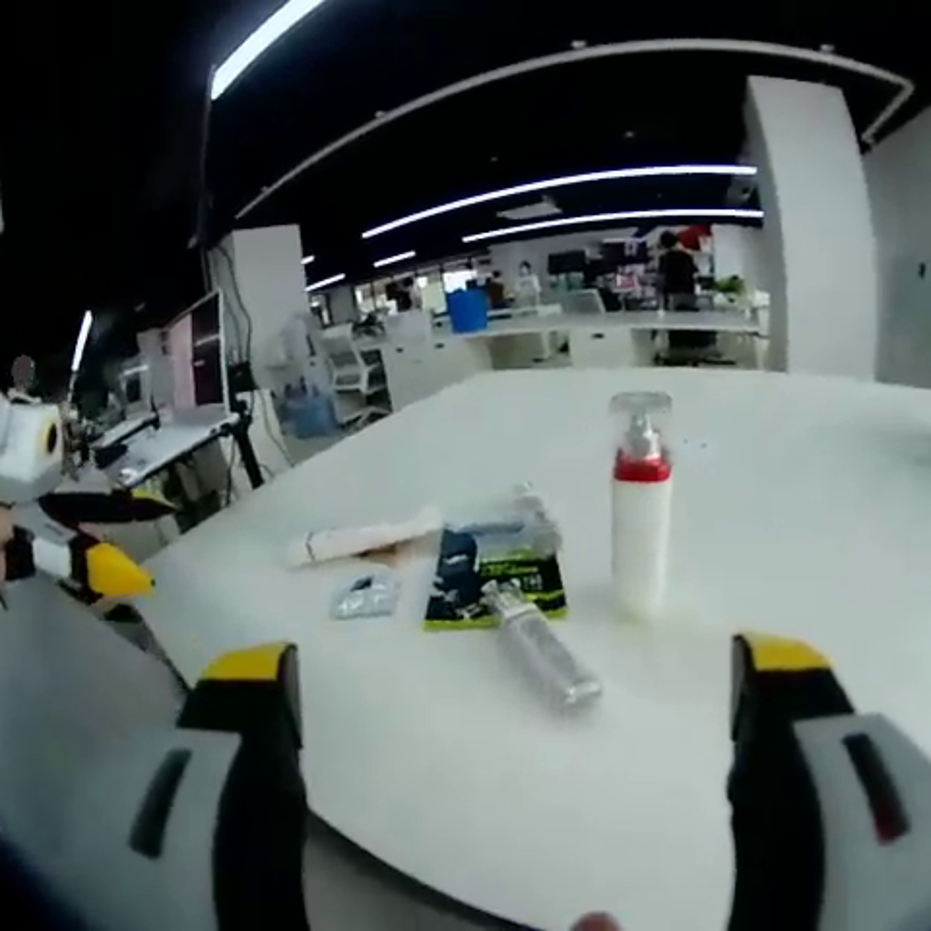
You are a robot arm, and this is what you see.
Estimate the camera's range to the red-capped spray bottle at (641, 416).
around 23.5 cm
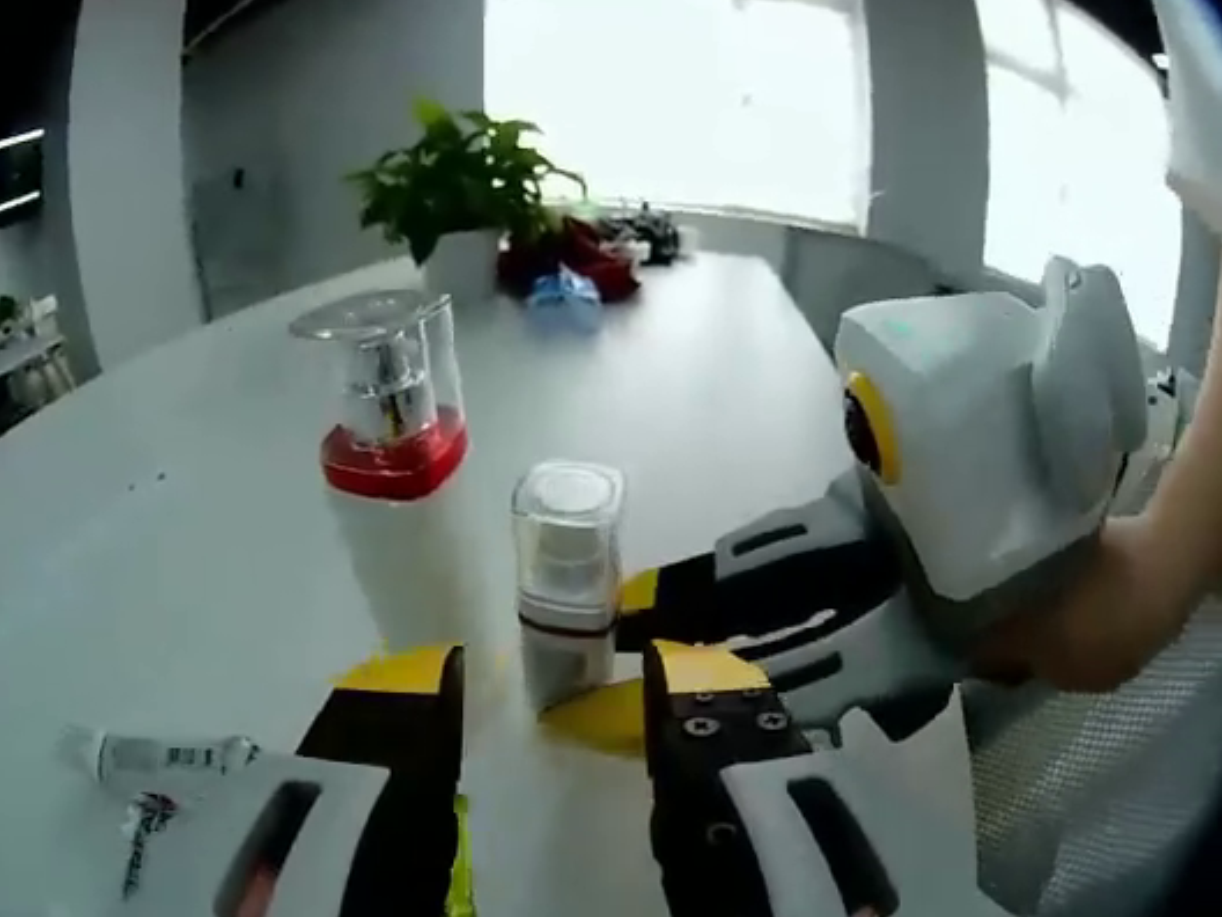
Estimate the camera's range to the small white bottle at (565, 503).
around 12.1 cm
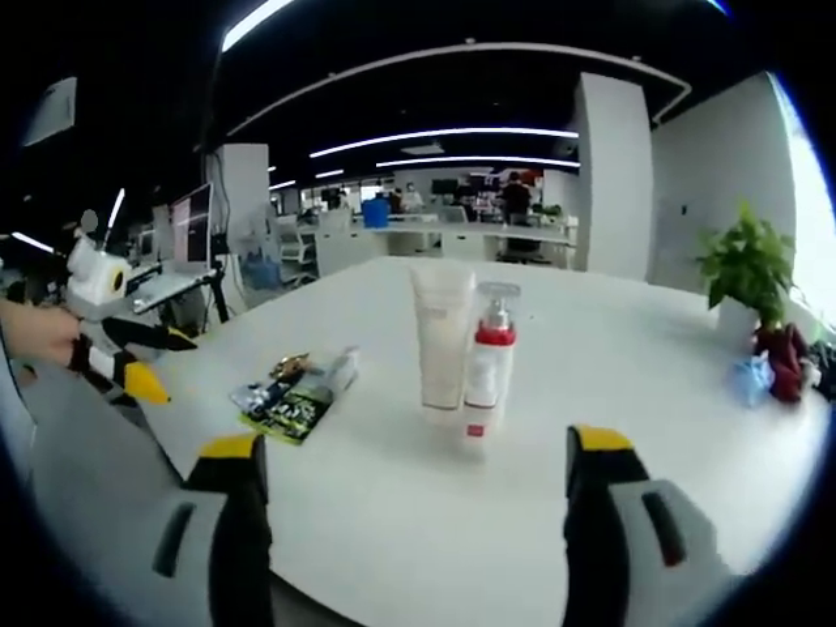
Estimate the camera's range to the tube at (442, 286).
around 24.1 cm
